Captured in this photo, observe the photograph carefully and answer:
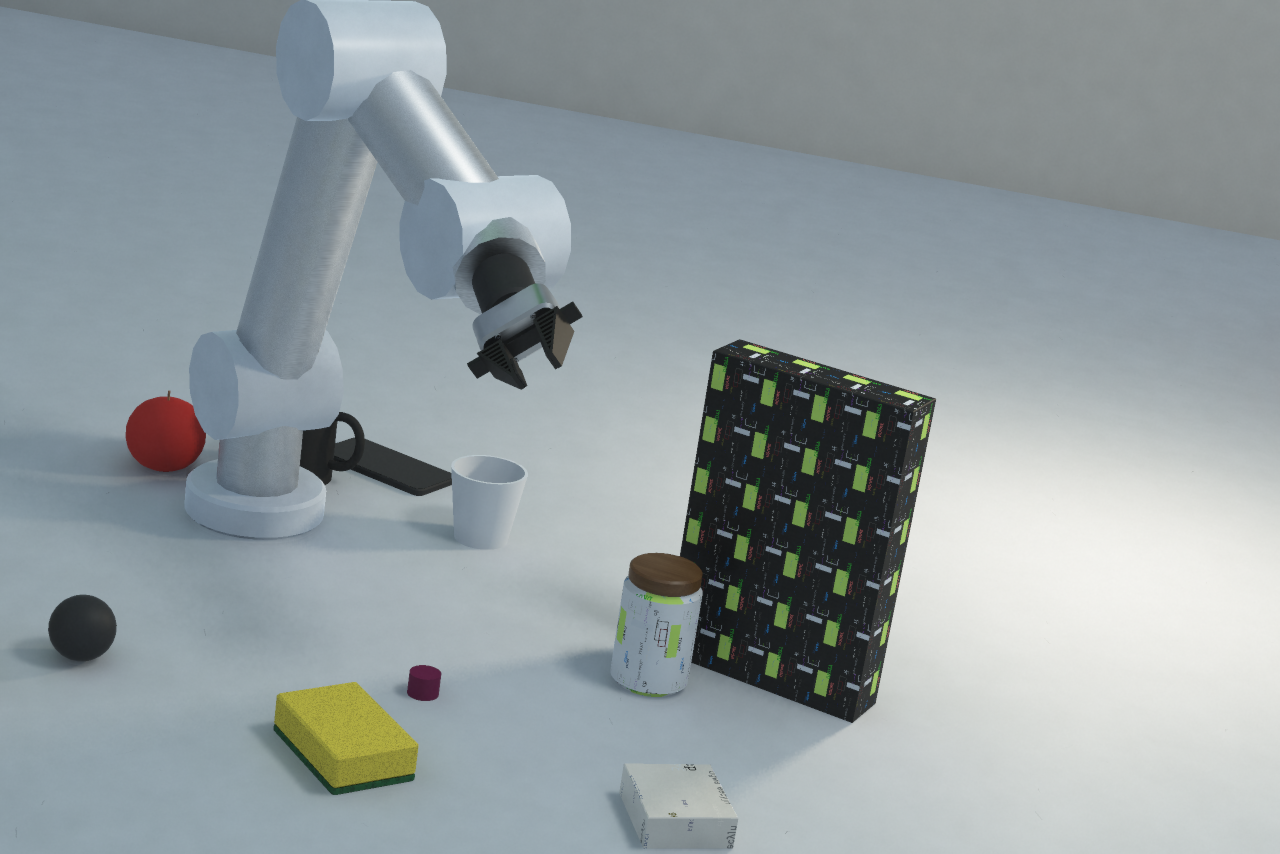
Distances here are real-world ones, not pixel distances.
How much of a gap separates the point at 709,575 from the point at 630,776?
29.5cm

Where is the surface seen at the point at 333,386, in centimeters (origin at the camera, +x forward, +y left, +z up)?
(219.2, 30.2, 4.0)

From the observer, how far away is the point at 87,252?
9.835ft

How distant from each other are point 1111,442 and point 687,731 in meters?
1.11

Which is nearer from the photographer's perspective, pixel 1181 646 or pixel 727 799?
pixel 727 799

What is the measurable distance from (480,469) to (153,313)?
70.7cm

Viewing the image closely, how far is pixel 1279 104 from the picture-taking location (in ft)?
13.26

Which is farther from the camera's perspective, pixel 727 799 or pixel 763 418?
pixel 763 418

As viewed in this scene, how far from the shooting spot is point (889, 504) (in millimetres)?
1931

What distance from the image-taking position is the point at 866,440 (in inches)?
75.90

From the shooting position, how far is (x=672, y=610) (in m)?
1.96

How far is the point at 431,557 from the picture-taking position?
2212 millimetres

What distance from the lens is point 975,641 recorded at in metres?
2.21

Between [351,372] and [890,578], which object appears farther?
[351,372]

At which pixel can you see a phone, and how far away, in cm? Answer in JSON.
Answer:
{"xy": [394, 468], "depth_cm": 239.9}

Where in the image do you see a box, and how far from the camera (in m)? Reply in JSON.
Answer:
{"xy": [802, 523], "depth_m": 1.978}

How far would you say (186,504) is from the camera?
2221 millimetres

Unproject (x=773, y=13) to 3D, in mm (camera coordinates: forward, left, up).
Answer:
(4166, -250, 774)

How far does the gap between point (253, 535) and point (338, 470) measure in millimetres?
178
